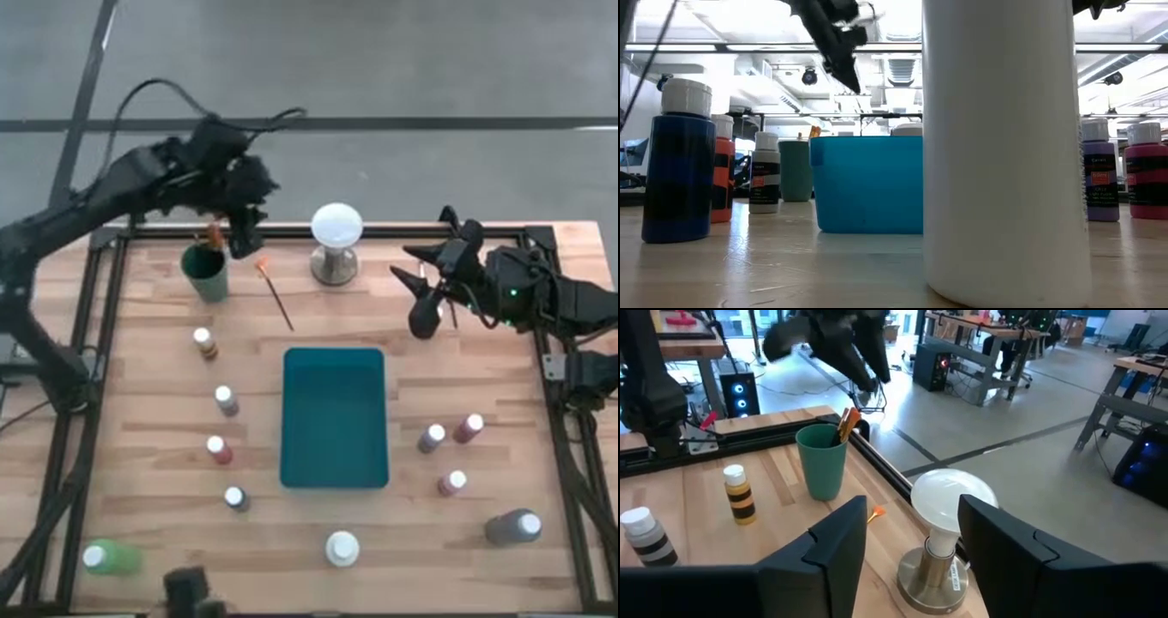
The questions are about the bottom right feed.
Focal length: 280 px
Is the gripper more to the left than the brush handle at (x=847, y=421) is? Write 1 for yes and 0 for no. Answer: 0
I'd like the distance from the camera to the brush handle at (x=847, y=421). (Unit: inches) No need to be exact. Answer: The camera is 18 inches from the brush handle at (x=847, y=421).
